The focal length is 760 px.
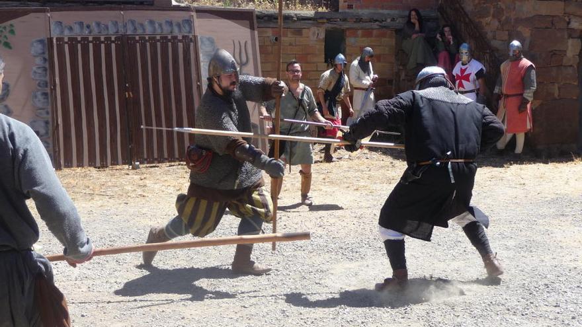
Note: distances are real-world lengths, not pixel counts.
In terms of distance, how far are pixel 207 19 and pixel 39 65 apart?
2.35 meters

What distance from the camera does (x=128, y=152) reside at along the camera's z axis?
10383 millimetres

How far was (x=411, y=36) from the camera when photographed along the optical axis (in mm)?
12719

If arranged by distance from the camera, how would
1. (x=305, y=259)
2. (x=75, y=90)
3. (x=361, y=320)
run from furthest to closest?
(x=75, y=90), (x=305, y=259), (x=361, y=320)

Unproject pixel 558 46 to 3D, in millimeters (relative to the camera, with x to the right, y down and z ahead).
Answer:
(3945, -1726, 11195)

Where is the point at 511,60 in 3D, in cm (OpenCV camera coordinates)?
(317, -148, 1091)

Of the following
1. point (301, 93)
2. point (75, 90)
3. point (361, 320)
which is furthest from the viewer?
point (75, 90)

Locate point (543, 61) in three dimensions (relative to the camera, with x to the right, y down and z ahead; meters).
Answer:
(3.73, -1.51, 11.19)

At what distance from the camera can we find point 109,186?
908 centimetres

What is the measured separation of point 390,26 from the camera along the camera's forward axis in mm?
13086

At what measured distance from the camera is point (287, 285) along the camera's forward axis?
509 cm

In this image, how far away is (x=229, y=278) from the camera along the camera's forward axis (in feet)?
17.4

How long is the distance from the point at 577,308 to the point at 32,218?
3174 millimetres

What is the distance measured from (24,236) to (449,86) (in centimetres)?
294

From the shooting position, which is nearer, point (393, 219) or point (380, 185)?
point (393, 219)

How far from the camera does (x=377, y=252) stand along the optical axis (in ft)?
19.3

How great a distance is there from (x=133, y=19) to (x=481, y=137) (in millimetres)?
6566

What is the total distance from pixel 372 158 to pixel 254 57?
227 cm

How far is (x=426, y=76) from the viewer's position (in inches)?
194

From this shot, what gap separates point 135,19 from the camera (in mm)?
10312

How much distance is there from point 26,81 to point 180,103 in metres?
2.04

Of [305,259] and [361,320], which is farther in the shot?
[305,259]

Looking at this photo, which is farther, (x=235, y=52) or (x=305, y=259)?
(x=235, y=52)
